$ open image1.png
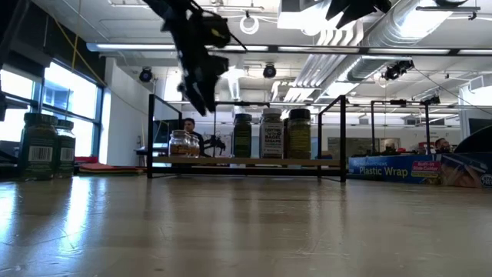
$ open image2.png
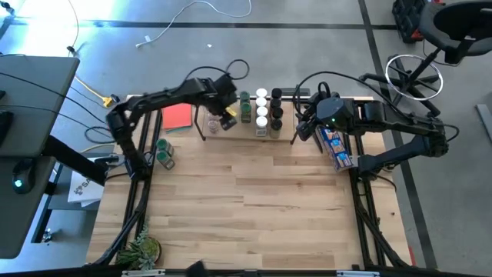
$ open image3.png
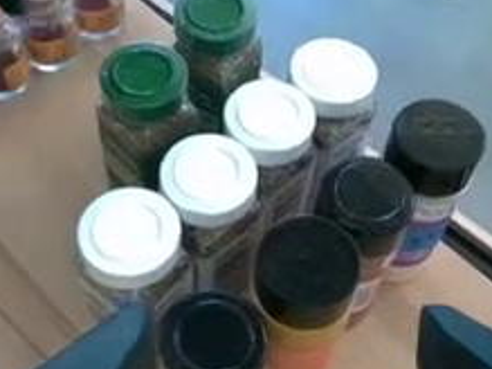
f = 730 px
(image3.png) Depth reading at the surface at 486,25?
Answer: 70.7 inches
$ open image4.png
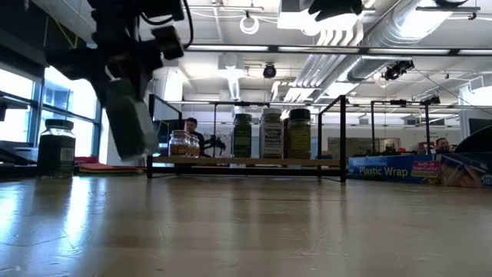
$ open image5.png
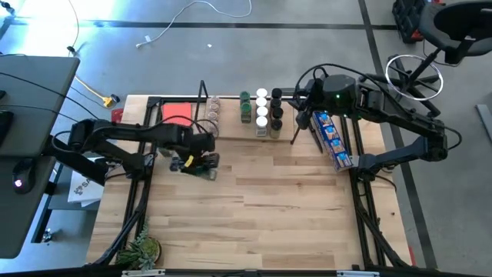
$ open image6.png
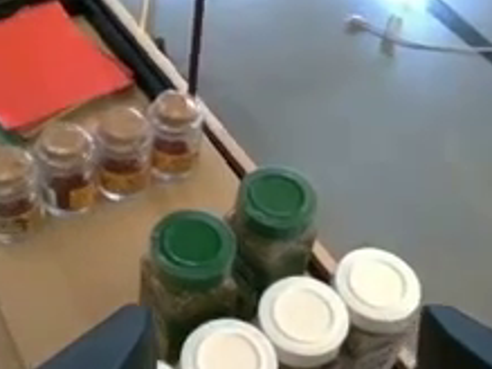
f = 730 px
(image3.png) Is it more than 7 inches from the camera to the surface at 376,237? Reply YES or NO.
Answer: YES
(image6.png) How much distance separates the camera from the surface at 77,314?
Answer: 18.0 inches
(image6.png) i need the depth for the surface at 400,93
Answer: 79.5 inches
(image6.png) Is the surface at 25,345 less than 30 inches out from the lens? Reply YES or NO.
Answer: YES
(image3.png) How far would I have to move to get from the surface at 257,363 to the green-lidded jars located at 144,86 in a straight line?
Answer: 5.9 inches
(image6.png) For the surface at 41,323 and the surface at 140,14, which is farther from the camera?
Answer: The surface at 140,14
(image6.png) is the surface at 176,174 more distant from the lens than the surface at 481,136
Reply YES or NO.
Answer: NO
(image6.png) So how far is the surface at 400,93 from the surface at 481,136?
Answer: 9.6 inches
